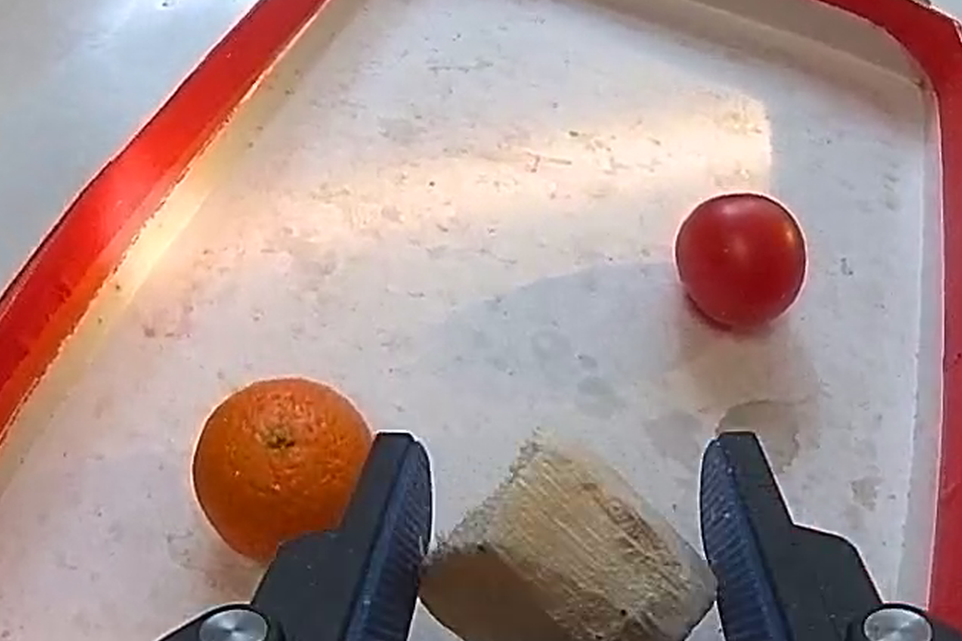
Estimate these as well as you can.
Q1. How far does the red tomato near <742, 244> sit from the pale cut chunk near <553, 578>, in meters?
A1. 0.124

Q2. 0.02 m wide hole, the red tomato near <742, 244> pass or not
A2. no

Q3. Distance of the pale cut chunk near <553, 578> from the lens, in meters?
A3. 0.101

